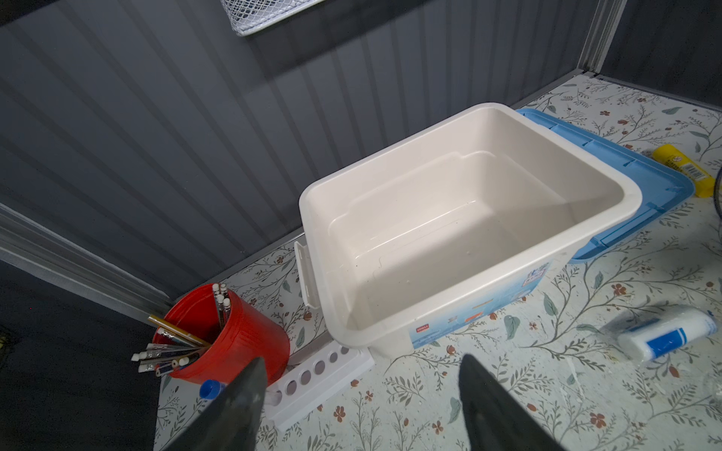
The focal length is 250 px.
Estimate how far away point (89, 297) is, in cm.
45.1
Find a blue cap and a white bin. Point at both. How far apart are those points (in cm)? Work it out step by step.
Blue cap: pixel (211, 387), depth: about 24.6 cm
White bin: pixel (440, 227), depth: about 47.3 cm
Gap in the image plane: about 32.6 cm
Depth gap = 47.3 - 24.6 = 22.7 cm
Distance = sqrt(gap in the image plane^2 + depth gap^2) = sqrt(32.6^2 + 22.7^2) = 39.7 cm
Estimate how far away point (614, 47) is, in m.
0.623
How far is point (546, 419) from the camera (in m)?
0.290
